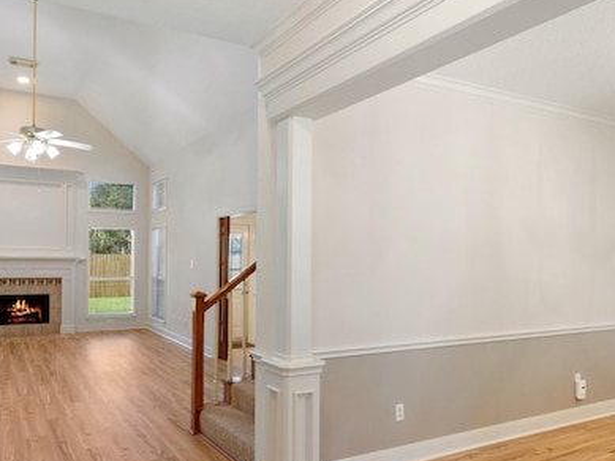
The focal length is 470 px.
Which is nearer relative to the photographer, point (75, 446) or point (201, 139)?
point (75, 446)

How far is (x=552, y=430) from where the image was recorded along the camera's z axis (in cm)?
413

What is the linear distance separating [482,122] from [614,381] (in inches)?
110

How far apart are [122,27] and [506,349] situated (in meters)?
4.98

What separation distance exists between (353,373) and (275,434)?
2.40ft

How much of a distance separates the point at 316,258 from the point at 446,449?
5.77ft

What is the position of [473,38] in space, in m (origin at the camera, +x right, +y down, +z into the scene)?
(0.56, -0.66, 1.80)

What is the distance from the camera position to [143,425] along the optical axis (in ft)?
12.1

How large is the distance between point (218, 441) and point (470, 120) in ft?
9.92

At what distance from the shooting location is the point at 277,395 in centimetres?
252

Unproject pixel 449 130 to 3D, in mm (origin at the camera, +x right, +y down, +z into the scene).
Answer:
(1000, -712, 3681)

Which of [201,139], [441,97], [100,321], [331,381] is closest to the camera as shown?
[331,381]

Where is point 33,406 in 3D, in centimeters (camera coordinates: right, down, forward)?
(-254, 164, 399)

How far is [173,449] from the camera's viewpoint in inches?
129

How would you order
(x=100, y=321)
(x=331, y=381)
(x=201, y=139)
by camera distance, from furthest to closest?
1. (x=100, y=321)
2. (x=201, y=139)
3. (x=331, y=381)

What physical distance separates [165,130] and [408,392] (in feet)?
18.6

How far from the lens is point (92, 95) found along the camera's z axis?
302 inches

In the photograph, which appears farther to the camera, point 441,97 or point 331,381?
point 441,97

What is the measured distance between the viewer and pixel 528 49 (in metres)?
3.24

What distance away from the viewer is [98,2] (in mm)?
2270

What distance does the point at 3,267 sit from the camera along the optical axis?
7.46m

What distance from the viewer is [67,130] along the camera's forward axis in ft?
26.8
